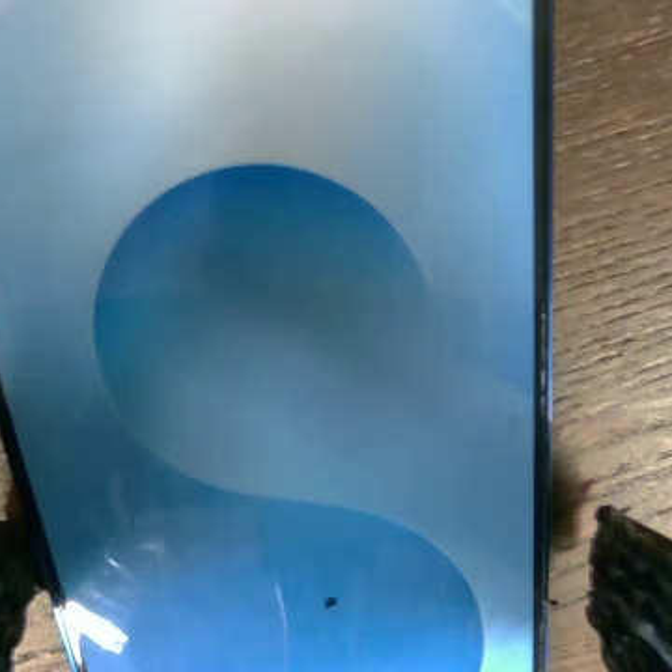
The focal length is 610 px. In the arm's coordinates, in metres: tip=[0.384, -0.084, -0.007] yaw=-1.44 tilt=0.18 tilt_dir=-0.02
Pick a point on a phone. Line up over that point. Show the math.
Phone: at (236, 176)
Going straight down, the gripper lands at: (308, 551)
Offset right in the picture ≈ -0.009 m
Offset up in the picture ≈ 0.057 m
Picture right, in the arm's axes = (cos(yaw), sin(yaw)) = (cos(-1.44), sin(-1.44)) = (0.130, -0.991)
Picture up, in the arm's axes = (-sin(yaw), cos(yaw)) = (0.991, 0.130)
Move = offset right × picture right + offset up × picture up = -0.009 × (0.130, -0.991) + 0.057 × (0.991, 0.130) = (0.055, 0.016) m
New position = tip + move = (0.384, -0.084) + (0.055, 0.016) = (0.439, -0.068) m
Distance to move = √(0.055² + 0.016²) = 0.057 m
Lined up before moving (within 0.02 m)? 0.057 ≥ 0.02, so no
